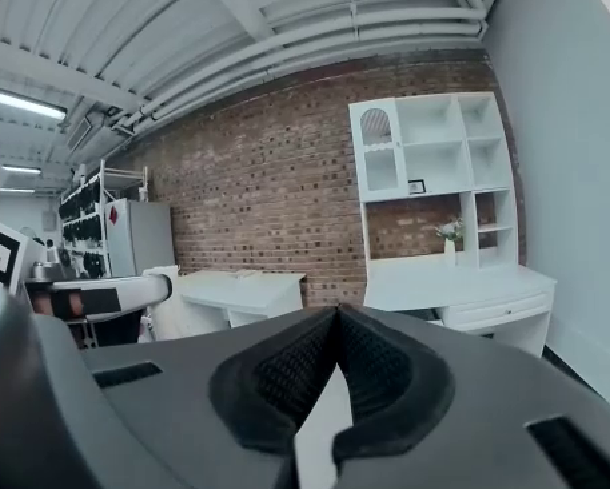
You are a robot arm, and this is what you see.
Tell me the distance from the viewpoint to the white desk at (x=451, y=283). ~3.0 feet
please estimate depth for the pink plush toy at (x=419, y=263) I don't see a pink plush toy.
